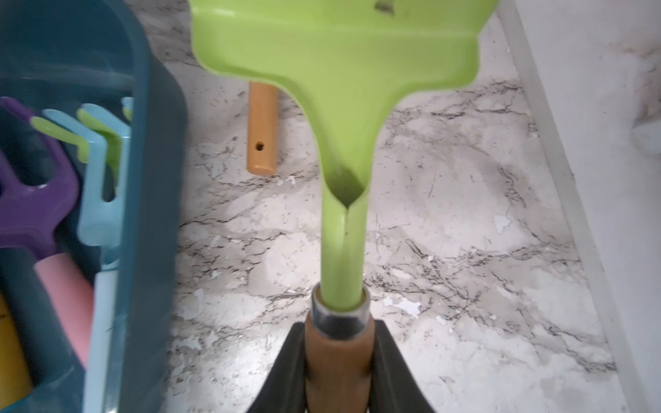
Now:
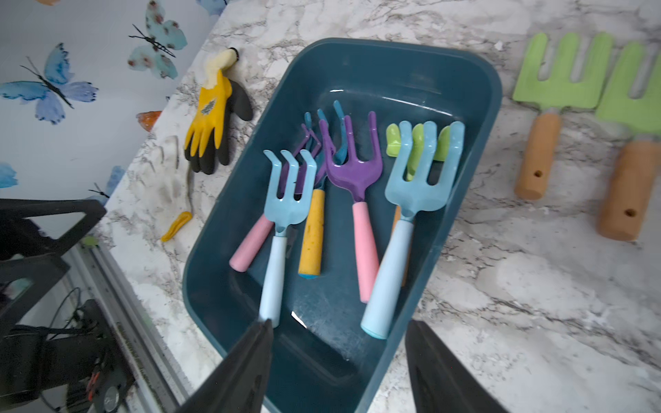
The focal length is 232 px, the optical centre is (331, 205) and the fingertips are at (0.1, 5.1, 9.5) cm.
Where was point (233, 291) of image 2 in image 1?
out of view
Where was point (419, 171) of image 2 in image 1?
[120, 179]
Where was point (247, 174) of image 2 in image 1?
out of view
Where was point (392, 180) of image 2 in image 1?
[88, 205]
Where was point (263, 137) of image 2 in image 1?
out of view
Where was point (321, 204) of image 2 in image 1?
out of view
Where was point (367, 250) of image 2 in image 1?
[84, 328]
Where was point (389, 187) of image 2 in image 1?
[85, 218]
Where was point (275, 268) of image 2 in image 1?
out of view
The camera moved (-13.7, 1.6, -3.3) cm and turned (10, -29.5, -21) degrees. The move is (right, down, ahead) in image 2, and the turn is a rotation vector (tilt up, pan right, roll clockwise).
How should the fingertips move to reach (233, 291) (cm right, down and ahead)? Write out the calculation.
In image 1: out of view, so can't triangulate
Depth ≈ 30.8 cm
Right of the camera ≈ -13.1 cm
Down from the camera ≈ 10.8 cm
Offset = (right, down, depth) - fingertips = (-13.1, 10.8, 30.8) - (0.1, 5.1, 9.5) = (-13.2, 5.7, 21.3) cm
Between the fingers? no
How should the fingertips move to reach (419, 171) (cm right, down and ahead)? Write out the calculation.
In image 1: (120, 179)
Lens distortion: small
Without the rotation = (120, 179) rotated by (-10, 29.5, 21) degrees = (289, 184)
Parallax in x = 289 - 419 = -130 px
Pixels from centre = 289 - 331 = -42 px
Depth = (focal length * move right - pixels from centre * move ahead) / parallax = (232 * (-13.7) - (-42) * (-3.3)) / (-130) = (-3178.4 - 138.6) / (-130) = -3317 / (-130) = 25.5 cm
Right of the camera ≈ 9.6 cm
Down from the camera ≈ -3.5 cm
Offset = (right, down, depth) - fingertips = (9.6, -3.5, 25.5) - (0.1, 5.1, 9.5) = (9.5, -8.6, 16.0) cm
Between the fingers? no
